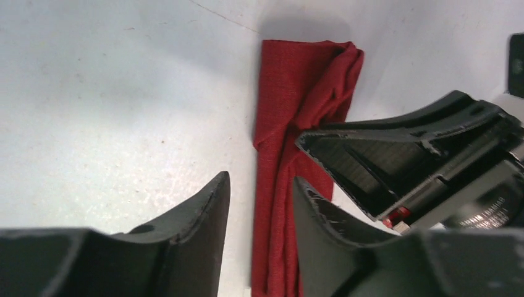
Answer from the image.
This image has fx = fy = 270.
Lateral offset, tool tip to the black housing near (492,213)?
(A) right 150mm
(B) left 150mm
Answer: (A)
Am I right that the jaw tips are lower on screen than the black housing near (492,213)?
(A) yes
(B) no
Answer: (B)
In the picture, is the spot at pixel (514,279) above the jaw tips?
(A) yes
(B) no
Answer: (B)
